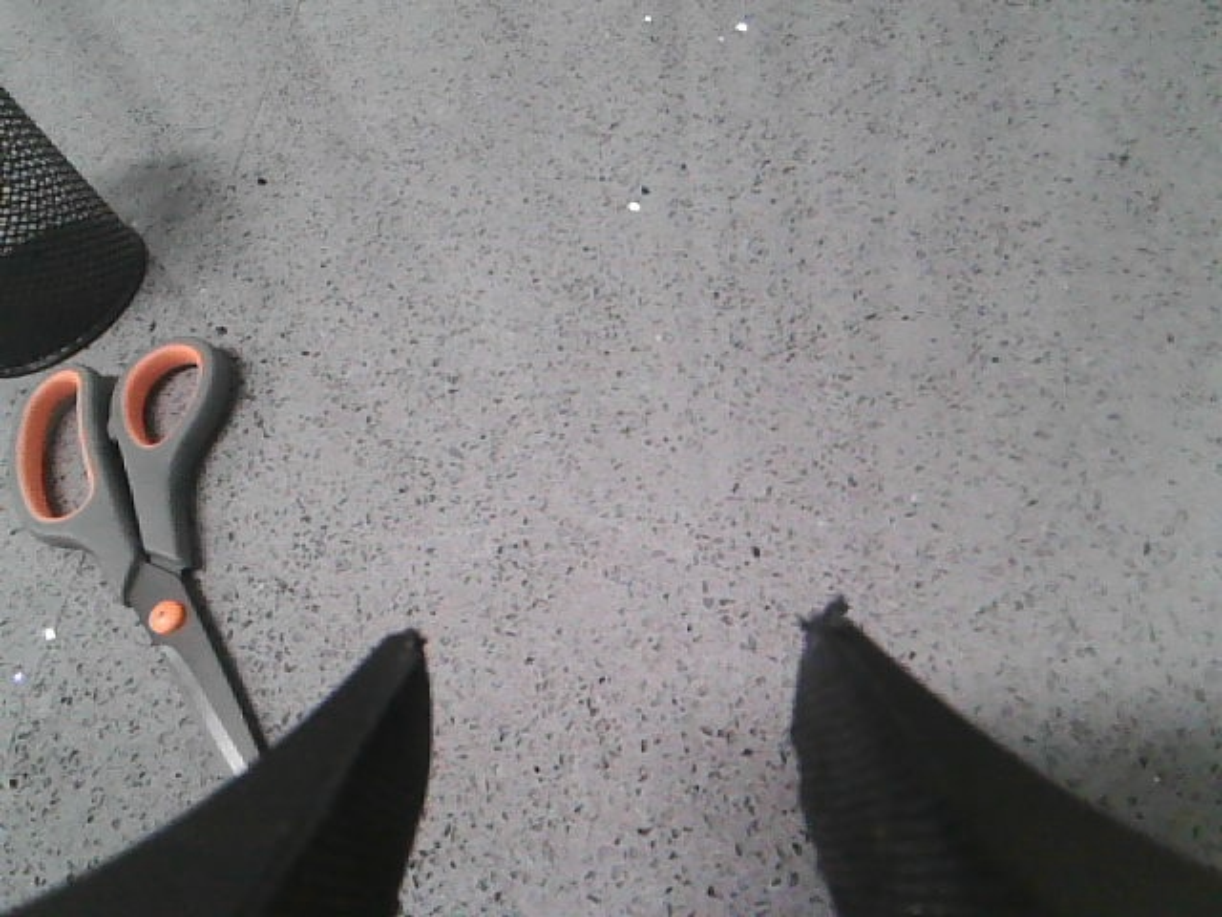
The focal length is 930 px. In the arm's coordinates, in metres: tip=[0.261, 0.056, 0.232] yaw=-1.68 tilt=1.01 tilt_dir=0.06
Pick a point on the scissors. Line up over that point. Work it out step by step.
Scissors: pixel (126, 509)
Where the gripper would land: (761, 875)
Error right in the picture ≈ -0.185 m
Error up in the picture ≈ 0.119 m
Picture right, in the arm's axes = (cos(yaw), sin(yaw)) = (cos(-1.68), sin(-1.68)) = (-0.109, -0.994)
Picture up, in the arm's axes = (-sin(yaw), cos(yaw)) = (0.994, -0.109)
Move = error right × picture right + error up × picture up = -0.185 × (-0.109, -0.994) + 0.119 × (0.994, -0.109) = (0.138, 0.171) m
Goal = tip + move = (0.261, 0.056) + (0.138, 0.171) = (0.399, 0.227) m
Length of the move = √(0.138² + 0.171²) = 0.220 m
Lined up already (within 0.02 m)? 0.220 ≥ 0.02, so no
